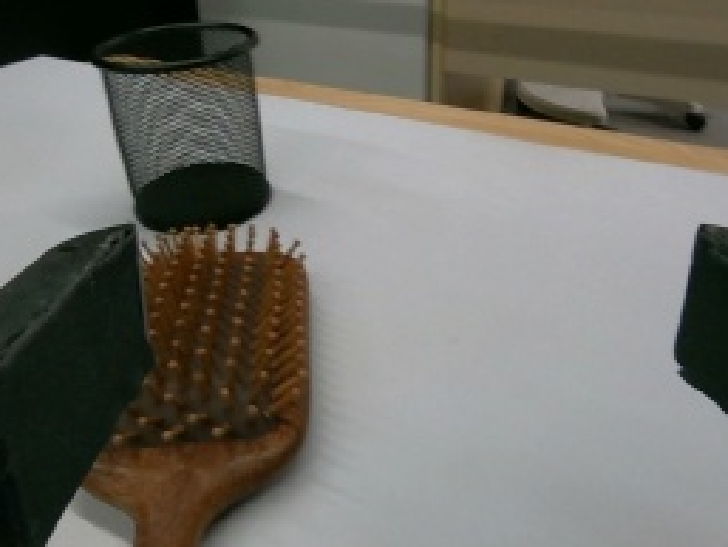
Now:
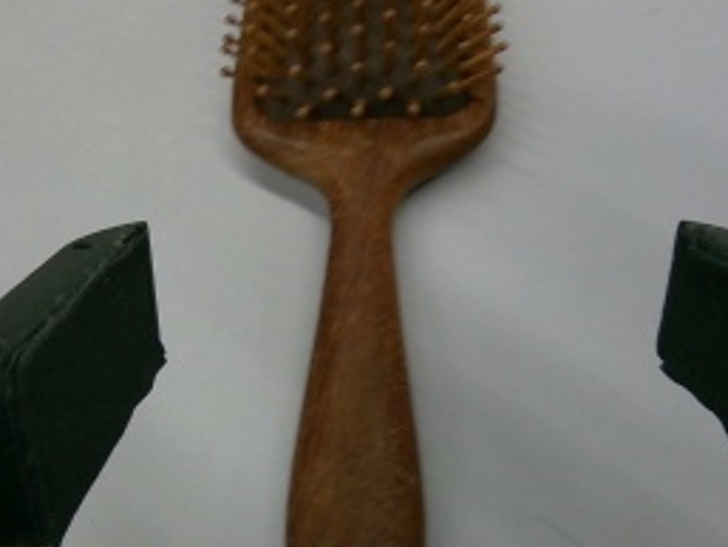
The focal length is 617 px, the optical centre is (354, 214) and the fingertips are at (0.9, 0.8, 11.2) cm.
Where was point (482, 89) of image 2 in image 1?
[292, 412]
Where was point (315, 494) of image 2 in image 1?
out of view
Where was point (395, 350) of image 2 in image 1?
out of view
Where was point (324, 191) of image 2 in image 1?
[133, 516]
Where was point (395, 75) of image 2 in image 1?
[211, 403]
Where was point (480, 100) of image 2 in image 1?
[288, 422]
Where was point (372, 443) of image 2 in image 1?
out of view
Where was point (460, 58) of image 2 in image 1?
[268, 385]
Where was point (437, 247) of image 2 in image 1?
out of view
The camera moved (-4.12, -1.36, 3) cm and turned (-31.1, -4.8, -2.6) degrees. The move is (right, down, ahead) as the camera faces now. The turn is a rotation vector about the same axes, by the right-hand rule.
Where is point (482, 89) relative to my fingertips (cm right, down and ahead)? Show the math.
Same point in image 1: (292, 412)
Lens distortion: small
Corrected for the turn = (292, 412) rotated by (31.1, 4.8, 2.6) degrees = (345, 66)
Disparity in x = 345 - 482 = -137 px
Pixels from centre = 345 - 354 = -9 px
Depth = (focal length * move right - pixels from centre * move ahead) / disparity = (617 * (-4.12) - (-9) * 3) / (-137) = (-2542.04 - (-27)) / (-137) = -2515.04 / (-137) = 18.4 cm
Right of the camera = (x - centre x) * depth / focal length = (482 - 354) * 18.4 / 617 = 3.8 cm
Down from the camera = (y - centre y) * depth / focal length = (89 - 214) * 18.4 / 617 = -3.7 cm
Offset = (right, down, depth) - fingertips = (3.8, -3.7, 18.4) - (0.9, 0.8, 11.2) = (2.9, -4.5, 7.2) cm
Is that point where the fingertips would close? no
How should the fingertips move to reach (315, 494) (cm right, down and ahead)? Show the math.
Same point in image 1: out of view, so can't triangulate
Depth by eye: about 12.8 cm
Right of the camera = (x - centre x) * depth / focal length = (315 - 354) * 12.8 / 617 = -0.8 cm
Down from the camera = (y - centre y) * depth / focal length = (494 - 214) * 12.8 / 617 = 5.8 cm
Offset = (right, down, depth) - fingertips = (-0.8, 5.8, 12.8) - (0.9, 0.8, 11.2) = (-1.7, 5.0, 1.6) cm
Is that point where the fingertips would close? no
